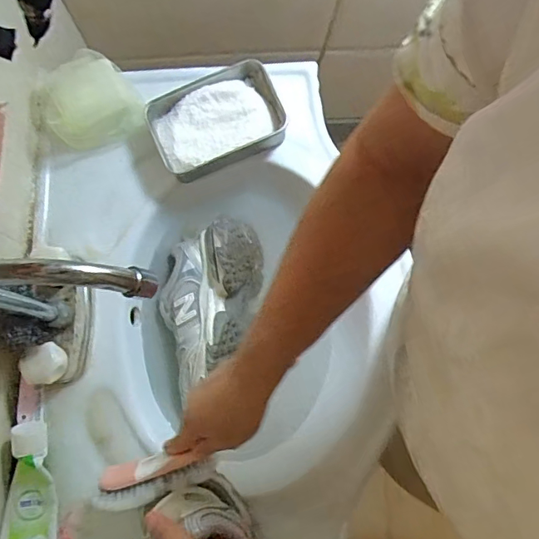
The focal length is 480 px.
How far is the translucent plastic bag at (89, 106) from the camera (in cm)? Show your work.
Endpoints: (40, 129), (118, 69)
Actual span ≈ 11.8 cm
Apparent span = sqrt((118 - 40)^2 + (129 - 69)^2) = 98 px
Distance = focal length * actual span / apparent span = 480 * 11.8 / 98 = 57.8 cm
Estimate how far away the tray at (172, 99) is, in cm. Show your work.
Endpoints: (155, 147), (278, 98)
Actual span ≈ 15.4 cm
Apparent span = sqrt((278 - 155)^2 + (147 - 98)^2) = 132 px
Distance = focal length * actual span / apparent span = 480 * 15.4 / 132 = 56.0 cm
